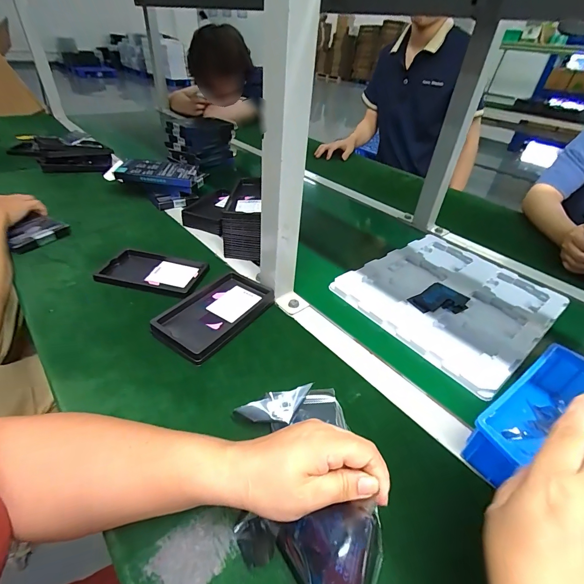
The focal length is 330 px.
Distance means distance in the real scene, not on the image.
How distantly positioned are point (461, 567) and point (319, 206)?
2.758ft

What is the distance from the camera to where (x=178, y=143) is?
922 mm

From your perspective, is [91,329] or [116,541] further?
[91,329]

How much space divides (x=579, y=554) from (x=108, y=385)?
417 mm

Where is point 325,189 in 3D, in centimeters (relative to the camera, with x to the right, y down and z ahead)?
(9.4, -28.8, 92.0)

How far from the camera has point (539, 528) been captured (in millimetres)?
178

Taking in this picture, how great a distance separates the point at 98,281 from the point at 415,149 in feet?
4.526

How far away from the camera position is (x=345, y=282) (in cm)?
56.2

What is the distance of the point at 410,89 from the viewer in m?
1.211

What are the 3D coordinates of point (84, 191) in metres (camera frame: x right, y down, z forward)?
(-0.521, -0.253, 0.818)

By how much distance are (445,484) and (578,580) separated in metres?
0.165

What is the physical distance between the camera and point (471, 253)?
0.689 m

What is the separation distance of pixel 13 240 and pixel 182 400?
460 mm

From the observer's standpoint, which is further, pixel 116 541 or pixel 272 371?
pixel 272 371

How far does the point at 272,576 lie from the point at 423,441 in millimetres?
196

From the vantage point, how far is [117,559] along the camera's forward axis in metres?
0.253

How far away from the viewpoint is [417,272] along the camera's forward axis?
624 mm

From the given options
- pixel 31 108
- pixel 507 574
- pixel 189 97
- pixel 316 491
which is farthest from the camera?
pixel 31 108

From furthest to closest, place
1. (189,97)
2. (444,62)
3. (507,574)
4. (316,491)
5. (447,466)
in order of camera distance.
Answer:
(189,97) → (444,62) → (447,466) → (316,491) → (507,574)

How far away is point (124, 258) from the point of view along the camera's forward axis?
573 mm

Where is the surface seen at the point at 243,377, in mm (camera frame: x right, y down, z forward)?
(-60, 104, 398)

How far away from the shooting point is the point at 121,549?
0.258 metres
